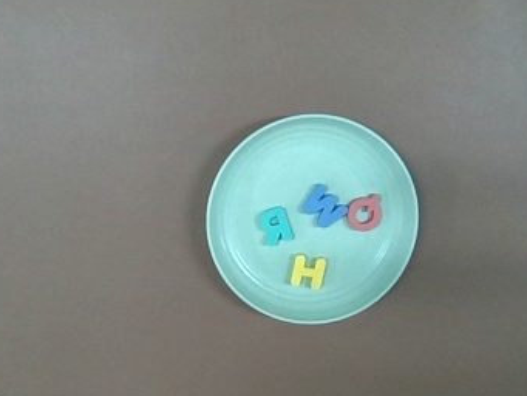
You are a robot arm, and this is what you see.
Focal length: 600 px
Query: Estimate the plate seen at (312, 195)'s real width, not how big it looks in the image. I need it in centimetres.
Result: Roughly 20.0 cm.
